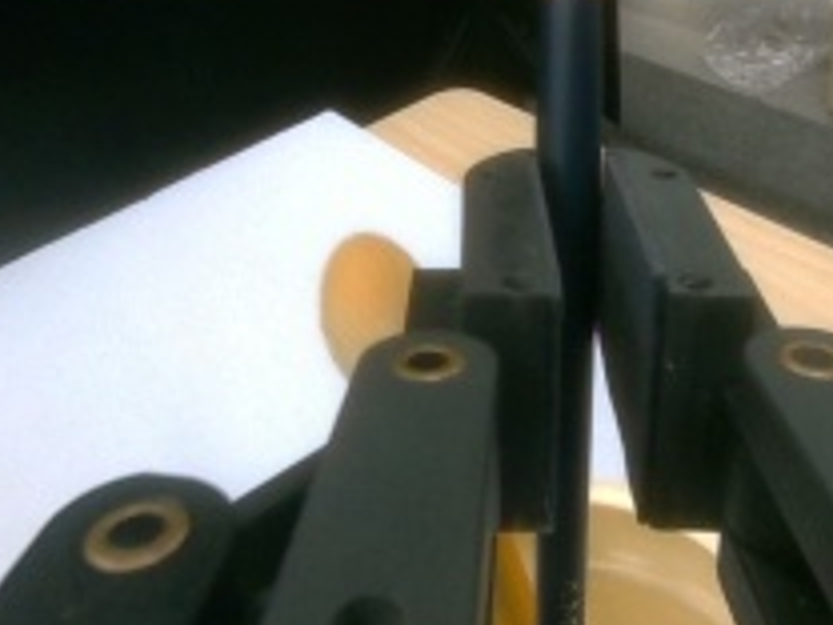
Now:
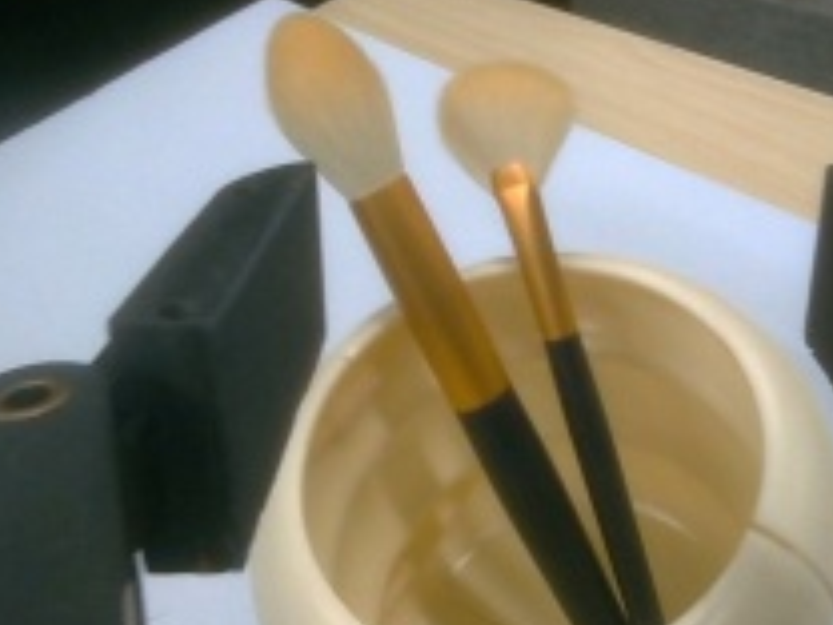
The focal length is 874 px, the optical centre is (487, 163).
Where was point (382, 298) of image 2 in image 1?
hidden
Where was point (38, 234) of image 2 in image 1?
[80, 344]
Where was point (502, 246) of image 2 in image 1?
hidden
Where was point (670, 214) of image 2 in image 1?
hidden
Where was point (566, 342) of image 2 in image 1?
moved
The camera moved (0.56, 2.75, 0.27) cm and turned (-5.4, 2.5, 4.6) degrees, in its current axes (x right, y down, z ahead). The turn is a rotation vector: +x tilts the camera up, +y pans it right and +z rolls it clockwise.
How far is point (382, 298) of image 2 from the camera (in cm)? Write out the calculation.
Match in image 1: hidden, so can't triangulate
Depth ≈ 31.6 cm
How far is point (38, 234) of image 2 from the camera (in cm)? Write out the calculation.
Match in image 1: (80, 344)
Lens distortion: small
Corrected for the turn = (80, 344) rotated by (5.4, -2.5, -4.6) degrees = (53, 296)
Shift in y = 296 − 234 = 62 px
Pixels from centre = 296 − 163 = 133 px
Depth = (focal length × move down − pixels from centre × move ahead) ÷ shift = (874 × 2.75 − 133 × 0.27) ÷ 62 = (2403.5 − 35.91) ÷ 62 = 2367.59 ÷ 62 = 38.2 cm
